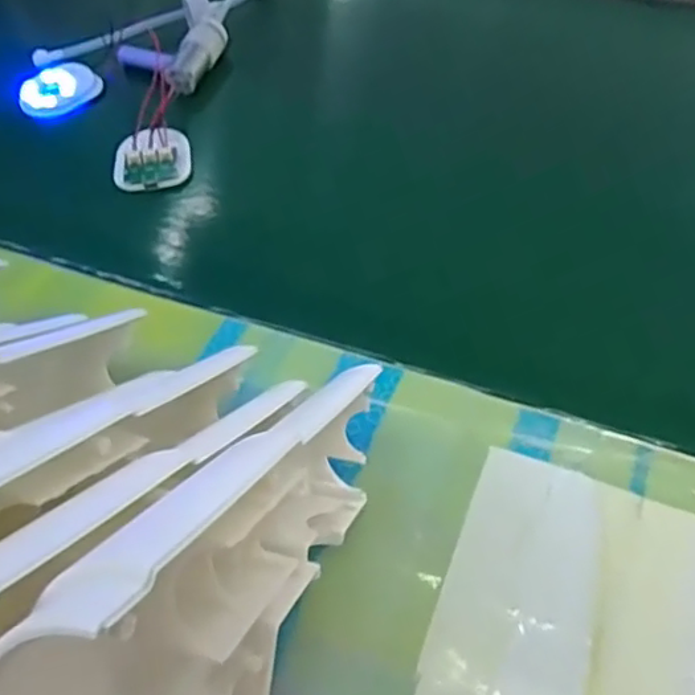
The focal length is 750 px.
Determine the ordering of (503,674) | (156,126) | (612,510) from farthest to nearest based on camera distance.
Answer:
(156,126) > (612,510) > (503,674)

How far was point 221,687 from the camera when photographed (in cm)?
21.7

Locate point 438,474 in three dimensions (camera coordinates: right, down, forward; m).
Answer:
(0.041, 0.057, 0.334)

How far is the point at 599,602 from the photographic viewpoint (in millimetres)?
299

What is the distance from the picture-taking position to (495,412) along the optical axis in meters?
0.359

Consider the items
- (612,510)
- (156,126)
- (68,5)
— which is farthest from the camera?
(68,5)

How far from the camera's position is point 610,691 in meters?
0.282

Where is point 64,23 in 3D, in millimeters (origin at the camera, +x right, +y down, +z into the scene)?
(-357, -409, 950)

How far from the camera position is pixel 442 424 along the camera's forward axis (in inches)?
13.85

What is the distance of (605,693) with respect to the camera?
0.926 feet

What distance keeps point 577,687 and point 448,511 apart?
0.084 metres

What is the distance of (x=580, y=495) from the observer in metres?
0.326

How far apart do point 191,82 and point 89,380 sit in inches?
11.33

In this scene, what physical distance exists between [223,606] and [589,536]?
0.171 m

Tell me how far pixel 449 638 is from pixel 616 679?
0.209ft

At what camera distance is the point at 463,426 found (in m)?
0.351

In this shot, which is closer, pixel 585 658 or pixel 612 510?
pixel 585 658

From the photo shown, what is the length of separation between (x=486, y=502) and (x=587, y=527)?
43mm

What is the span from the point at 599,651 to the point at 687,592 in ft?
0.146

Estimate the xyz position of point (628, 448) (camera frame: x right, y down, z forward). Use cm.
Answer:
(12.8, 4.6, 34.3)

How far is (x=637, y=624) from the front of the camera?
295 mm

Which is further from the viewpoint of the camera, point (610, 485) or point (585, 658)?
point (610, 485)

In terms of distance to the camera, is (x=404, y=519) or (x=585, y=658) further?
(x=404, y=519)
